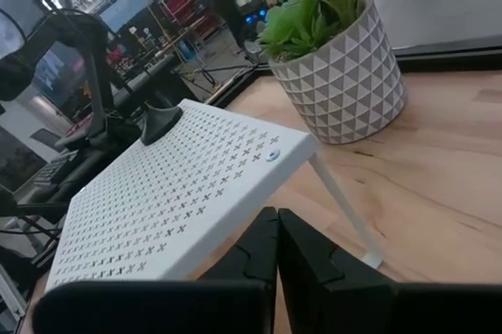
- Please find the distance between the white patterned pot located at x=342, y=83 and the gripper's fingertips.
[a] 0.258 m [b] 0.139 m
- [a]
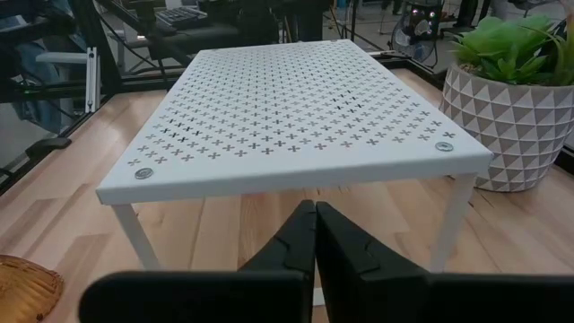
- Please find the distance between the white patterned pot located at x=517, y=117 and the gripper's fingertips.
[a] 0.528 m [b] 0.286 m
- [b]
